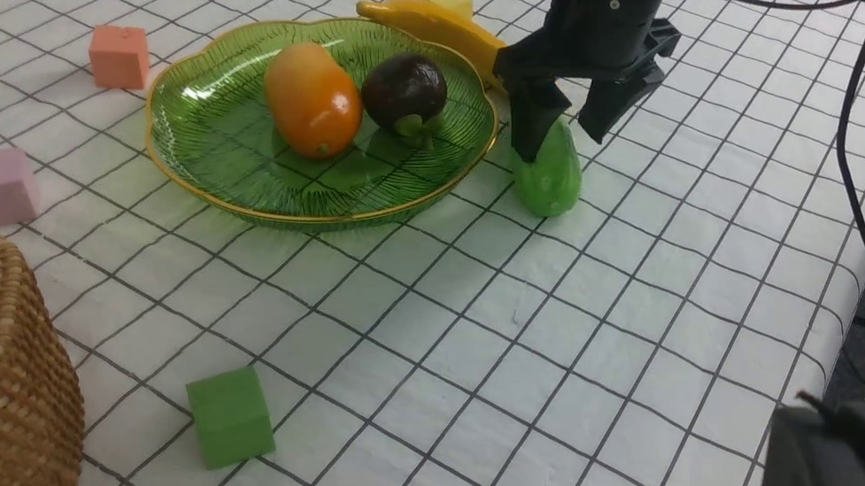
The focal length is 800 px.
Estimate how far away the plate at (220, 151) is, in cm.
57.3
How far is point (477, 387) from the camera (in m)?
0.483
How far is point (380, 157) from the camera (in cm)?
61.5
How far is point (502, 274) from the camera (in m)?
0.553
